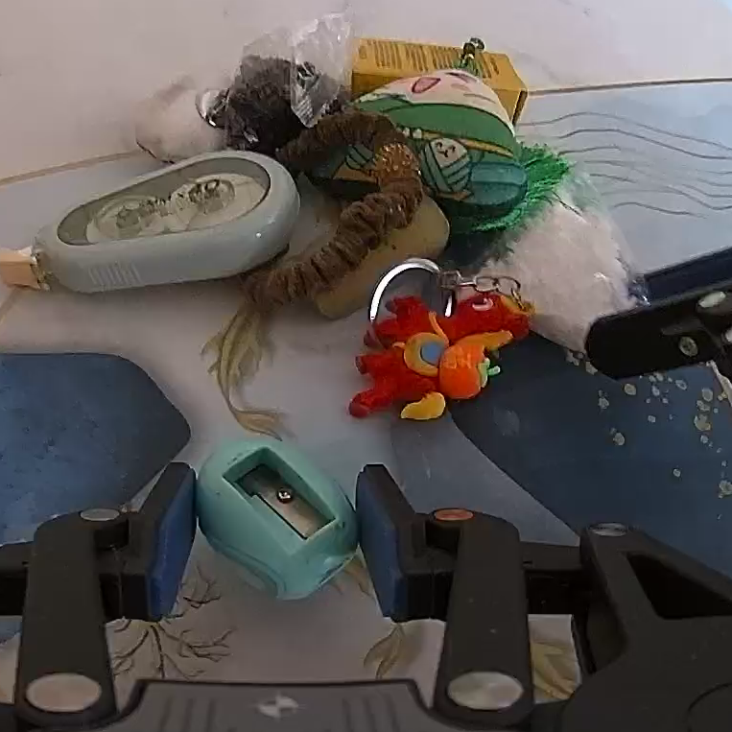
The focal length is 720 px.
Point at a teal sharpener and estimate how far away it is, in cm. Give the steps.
Pixel: (270, 507)
Opposite edges: (208, 456), (337, 570)
Size in pixels = sqrt((337 - 208)^2 + (570 - 456)^2) = 172 px
True size ≈ 3.6 cm
Distance = focal length * true size / size in pixels = 720 * 3.6 / 172 = 15.1 cm
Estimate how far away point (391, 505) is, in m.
0.118
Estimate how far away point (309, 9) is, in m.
0.376
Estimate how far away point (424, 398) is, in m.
0.197
